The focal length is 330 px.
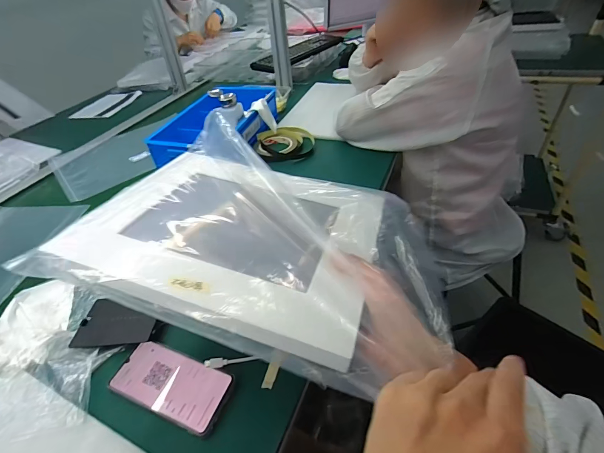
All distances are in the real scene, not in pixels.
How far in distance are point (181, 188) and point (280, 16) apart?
780mm

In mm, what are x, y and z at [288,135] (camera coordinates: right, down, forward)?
(-38, -233, 846)

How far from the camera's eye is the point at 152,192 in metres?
0.39

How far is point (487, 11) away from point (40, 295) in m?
0.96

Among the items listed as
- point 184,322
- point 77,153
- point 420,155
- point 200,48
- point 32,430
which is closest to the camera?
point 184,322

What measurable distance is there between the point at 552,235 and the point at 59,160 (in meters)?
1.90

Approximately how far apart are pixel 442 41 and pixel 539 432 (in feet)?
2.39

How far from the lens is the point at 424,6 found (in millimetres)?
700

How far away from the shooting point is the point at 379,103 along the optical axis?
0.73m

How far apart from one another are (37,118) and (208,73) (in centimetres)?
64.3

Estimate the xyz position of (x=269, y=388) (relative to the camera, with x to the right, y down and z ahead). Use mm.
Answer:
(-40, 194, 393)

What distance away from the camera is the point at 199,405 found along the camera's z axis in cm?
37.3

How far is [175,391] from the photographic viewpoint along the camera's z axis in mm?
386

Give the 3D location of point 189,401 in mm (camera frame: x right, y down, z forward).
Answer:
(-132, 203, 377)

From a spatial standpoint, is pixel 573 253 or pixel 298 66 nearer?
pixel 298 66

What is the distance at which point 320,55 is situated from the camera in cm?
129.2

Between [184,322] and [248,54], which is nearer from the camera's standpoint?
[184,322]

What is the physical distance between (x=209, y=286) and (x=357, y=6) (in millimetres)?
1343

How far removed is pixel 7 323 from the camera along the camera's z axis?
46.8 cm

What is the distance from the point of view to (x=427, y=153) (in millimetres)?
791

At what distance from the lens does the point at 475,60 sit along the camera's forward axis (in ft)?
2.15

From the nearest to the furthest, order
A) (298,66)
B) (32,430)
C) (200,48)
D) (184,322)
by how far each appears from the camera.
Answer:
(184,322), (32,430), (298,66), (200,48)

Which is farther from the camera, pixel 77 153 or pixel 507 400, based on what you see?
pixel 77 153
